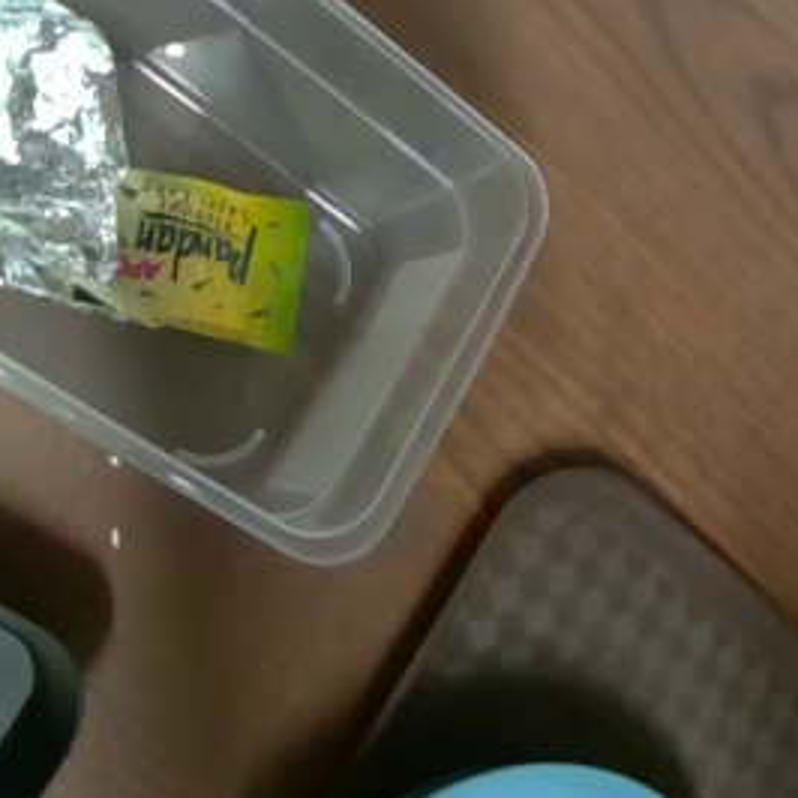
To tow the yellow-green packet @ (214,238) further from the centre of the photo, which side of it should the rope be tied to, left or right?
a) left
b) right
a

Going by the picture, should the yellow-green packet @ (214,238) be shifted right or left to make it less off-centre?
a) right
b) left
a

